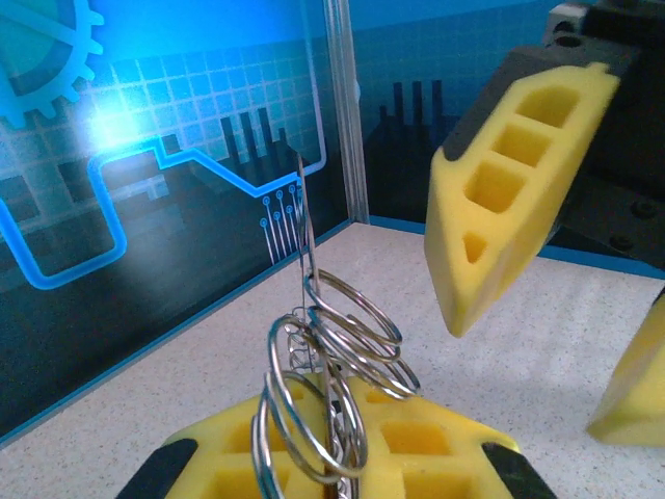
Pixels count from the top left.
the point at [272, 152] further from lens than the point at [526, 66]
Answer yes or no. Yes
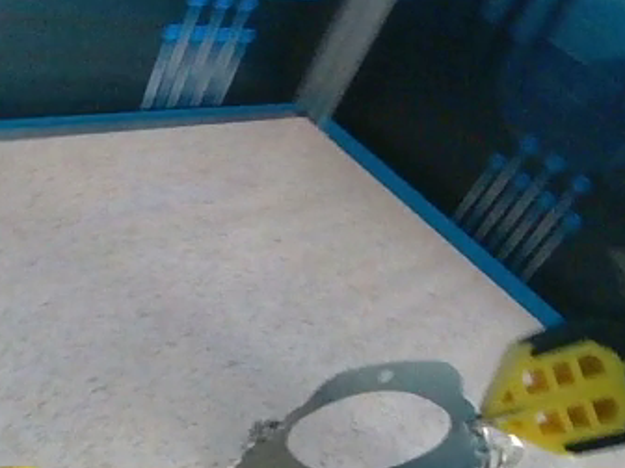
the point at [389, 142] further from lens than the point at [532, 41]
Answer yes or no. Yes
